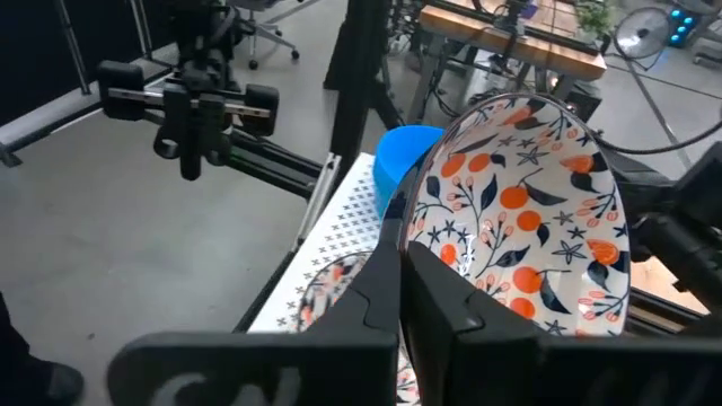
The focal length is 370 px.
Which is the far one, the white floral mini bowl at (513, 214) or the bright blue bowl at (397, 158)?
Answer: The bright blue bowl
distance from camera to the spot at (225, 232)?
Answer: 1.529 meters
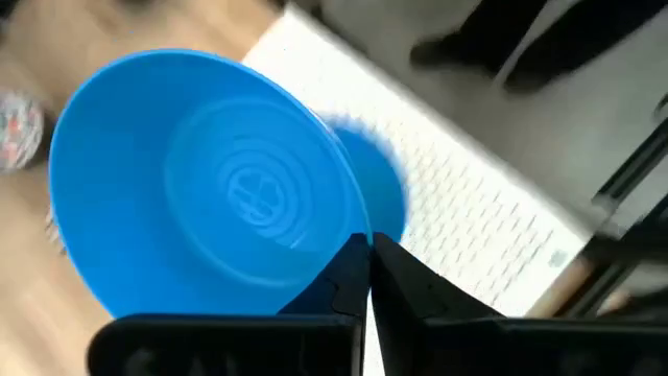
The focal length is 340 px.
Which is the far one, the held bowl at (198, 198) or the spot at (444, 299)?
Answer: The held bowl at (198, 198)
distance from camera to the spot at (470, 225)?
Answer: 0.269 meters
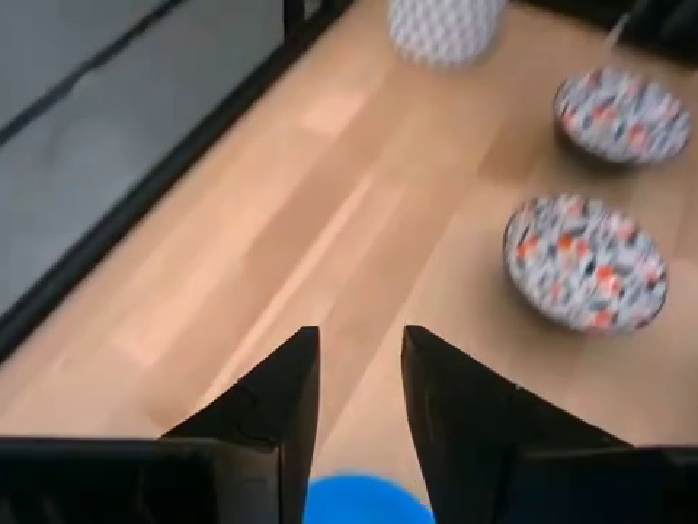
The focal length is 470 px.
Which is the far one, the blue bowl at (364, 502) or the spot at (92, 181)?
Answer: The spot at (92, 181)
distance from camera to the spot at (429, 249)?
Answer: 0.436 meters
